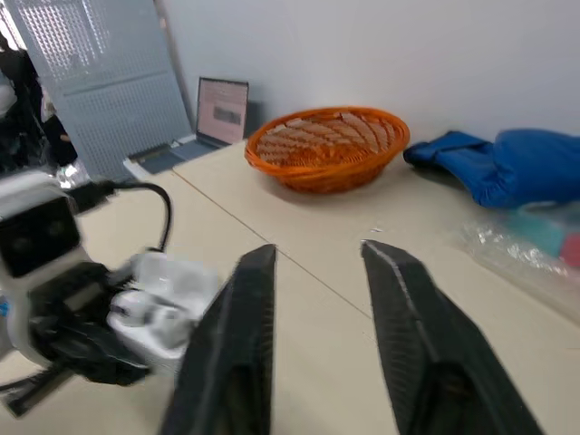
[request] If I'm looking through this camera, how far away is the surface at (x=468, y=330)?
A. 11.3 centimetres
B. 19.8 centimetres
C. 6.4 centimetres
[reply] C
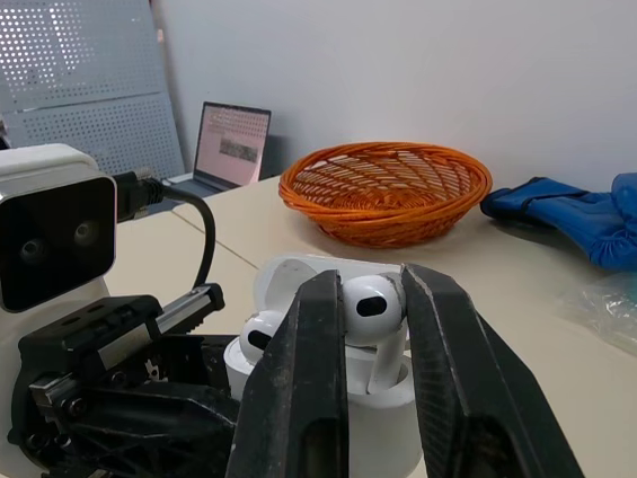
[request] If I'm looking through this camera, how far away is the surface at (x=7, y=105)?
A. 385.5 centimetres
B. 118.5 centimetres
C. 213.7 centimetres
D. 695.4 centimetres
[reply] B
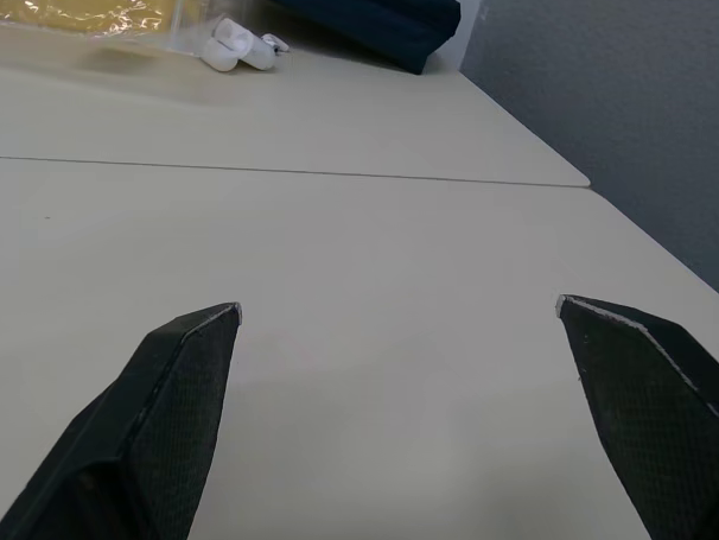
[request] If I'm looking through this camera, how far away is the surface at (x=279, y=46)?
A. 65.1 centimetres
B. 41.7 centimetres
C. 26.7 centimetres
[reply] B
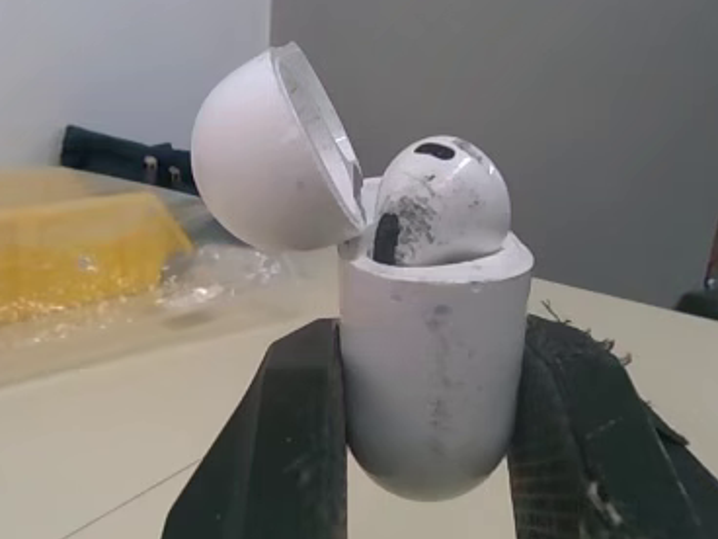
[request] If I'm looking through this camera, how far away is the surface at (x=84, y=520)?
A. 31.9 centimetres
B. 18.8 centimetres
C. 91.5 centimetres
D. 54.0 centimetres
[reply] A
